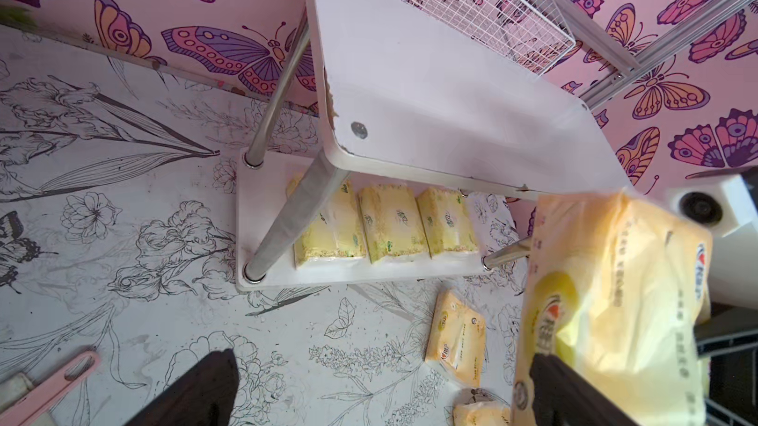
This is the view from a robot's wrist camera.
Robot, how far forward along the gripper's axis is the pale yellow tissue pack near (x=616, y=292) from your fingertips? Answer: 3.7 centimeters
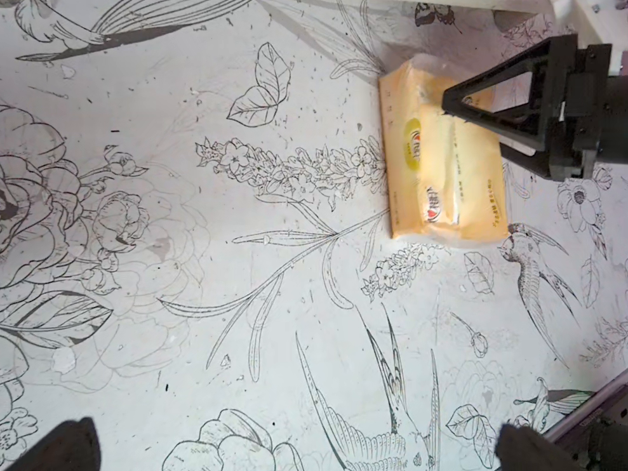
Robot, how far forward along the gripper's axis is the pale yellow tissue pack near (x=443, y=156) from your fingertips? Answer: 25.1 centimeters
